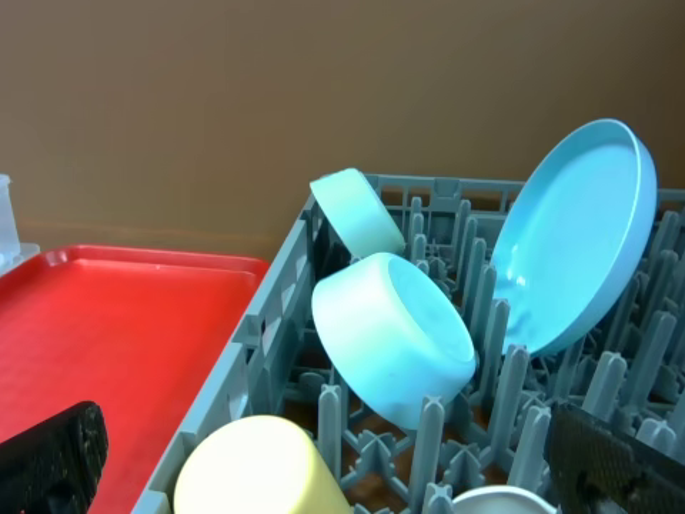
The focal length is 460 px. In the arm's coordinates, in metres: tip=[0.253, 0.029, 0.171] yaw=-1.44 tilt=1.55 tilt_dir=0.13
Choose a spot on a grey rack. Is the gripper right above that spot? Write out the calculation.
Grey rack: pixel (675, 370)
Where the gripper would land: below the image
Gap right in the image ≈ 0.278 m
Gap up in the image ≈ 0.223 m
Image right, in the arm's axes = (cos(yaw), sin(yaw)) = (cos(-1.44), sin(-1.44)) = (0.130, -0.991)
Image up, in the arm's axes = (-sin(yaw), cos(yaw)) = (0.991, 0.130)
Move = gap right × image right + gap up × image up = 0.278 × (0.130, -0.991) + 0.223 × (0.991, 0.130) = (0.257, -0.247) m
New position = tip + move = (0.253, 0.029) + (0.257, -0.247) = (0.510, -0.218) m
Length of the move = √(0.257² + (-0.247)²) = 0.356 m
Lined up (within 0.02 m)? 0.356 ≥ 0.02, so no
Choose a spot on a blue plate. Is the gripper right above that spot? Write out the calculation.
Blue plate: pixel (577, 229)
Where the gripper would land: below the image
Gap right in the image ≈ 0.193 m
Gap up in the image ≈ 0.263 m
Image right, in the arm's axes = (cos(yaw), sin(yaw)) = (cos(-1.44), sin(-1.44)) = (0.130, -0.991)
Image up, in the arm's axes = (-sin(yaw), cos(yaw)) = (0.991, 0.130)
Move = gap right × image right + gap up × image up = 0.193 × (0.130, -0.991) + 0.263 × (0.991, 0.130) = (0.286, -0.157) m
New position = tip + move = (0.253, 0.029) + (0.286, -0.157) = (0.539, -0.128) m
Length of the move = √(0.286² + (-0.157)²) = 0.326 m
Lined up (within 0.02 m)? 0.326 ≥ 0.02, so no
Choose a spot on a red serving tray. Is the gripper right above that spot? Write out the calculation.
Red serving tray: pixel (100, 326)
Where the gripper would land: below the image
Gap right in the image ≈ -0.219 m
Gap up in the image ≈ 0.299 m
Image right, in the arm's axes = (cos(yaw), sin(yaw)) = (cos(-1.44), sin(-1.44)) = (0.130, -0.991)
Image up, in the arm's axes = (-sin(yaw), cos(yaw)) = (0.991, 0.130)
Move = gap right × image right + gap up × image up = -0.219 × (0.130, -0.991) + 0.299 × (0.991, 0.130) = (0.268, 0.256) m
New position = tip + move = (0.253, 0.029) + (0.268, 0.256) = (0.521, 0.285) m
Length of the move = √(0.268² + 0.256²) = 0.371 m
Lined up (within 0.02 m)? 0.371 ≥ 0.02, so no
